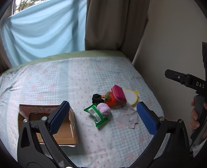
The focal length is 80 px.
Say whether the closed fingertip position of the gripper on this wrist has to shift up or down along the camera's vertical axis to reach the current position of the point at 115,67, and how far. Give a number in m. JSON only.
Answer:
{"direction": "up", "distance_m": 0.124}

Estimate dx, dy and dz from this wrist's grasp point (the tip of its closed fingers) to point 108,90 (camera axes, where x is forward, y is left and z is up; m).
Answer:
(0.346, -0.029, -0.031)

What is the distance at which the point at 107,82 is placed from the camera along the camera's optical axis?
0.514 meters

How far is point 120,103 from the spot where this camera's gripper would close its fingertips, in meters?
0.296

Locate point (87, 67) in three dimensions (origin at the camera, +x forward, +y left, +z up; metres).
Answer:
(0.575, 0.123, 0.086)

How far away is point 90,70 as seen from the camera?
1.849ft

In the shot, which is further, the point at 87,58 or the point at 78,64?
the point at 87,58

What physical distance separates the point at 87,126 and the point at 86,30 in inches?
28.68

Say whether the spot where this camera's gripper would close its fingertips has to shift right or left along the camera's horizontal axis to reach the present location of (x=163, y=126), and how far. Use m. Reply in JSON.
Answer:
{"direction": "right", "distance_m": 0.059}

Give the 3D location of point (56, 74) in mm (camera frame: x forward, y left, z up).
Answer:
(502, 343, 36)

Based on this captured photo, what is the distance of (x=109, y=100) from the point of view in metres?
0.384

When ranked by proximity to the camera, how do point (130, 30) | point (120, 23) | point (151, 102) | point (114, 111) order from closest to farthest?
point (114, 111), point (151, 102), point (120, 23), point (130, 30)

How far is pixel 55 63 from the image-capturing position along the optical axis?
559mm

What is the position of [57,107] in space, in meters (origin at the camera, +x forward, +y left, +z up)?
(0.285, 0.200, -0.120)

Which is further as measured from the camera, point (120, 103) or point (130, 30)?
point (130, 30)

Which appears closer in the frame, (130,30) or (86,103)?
(86,103)

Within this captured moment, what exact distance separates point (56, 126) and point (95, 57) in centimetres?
63.2

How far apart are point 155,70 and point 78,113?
679 millimetres

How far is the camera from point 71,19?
0.609 m

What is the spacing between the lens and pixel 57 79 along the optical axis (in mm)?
478

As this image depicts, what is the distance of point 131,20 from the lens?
1.850 feet

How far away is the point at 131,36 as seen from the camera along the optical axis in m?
0.676

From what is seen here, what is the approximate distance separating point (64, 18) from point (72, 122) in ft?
2.954

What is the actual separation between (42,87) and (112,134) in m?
0.512

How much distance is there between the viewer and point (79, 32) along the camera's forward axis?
757mm

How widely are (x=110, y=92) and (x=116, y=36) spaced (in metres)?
0.525

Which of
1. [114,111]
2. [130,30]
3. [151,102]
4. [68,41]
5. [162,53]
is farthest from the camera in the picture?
[68,41]
